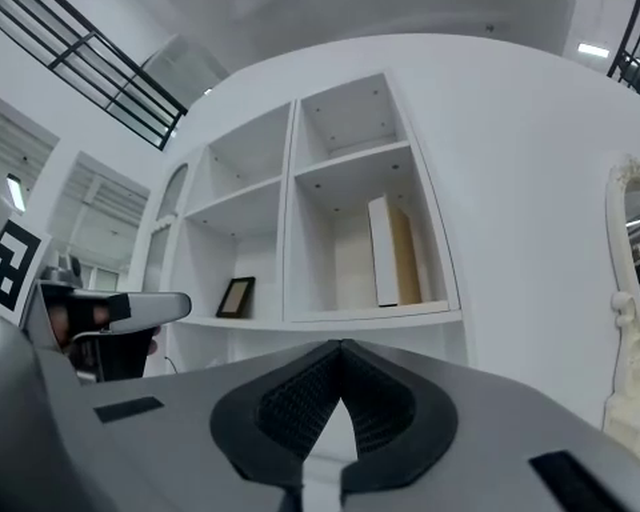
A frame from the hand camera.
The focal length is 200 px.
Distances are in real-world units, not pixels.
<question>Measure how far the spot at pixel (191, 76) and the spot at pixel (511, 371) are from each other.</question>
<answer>Approximately 438.3 cm</answer>
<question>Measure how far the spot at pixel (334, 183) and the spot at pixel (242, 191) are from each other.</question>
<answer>Approximately 23.7 cm</answer>
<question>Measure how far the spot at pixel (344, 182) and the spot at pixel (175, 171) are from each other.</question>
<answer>Approximately 74.6 cm</answer>
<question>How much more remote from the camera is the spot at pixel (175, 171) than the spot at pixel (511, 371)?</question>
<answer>Approximately 41.2 cm</answer>
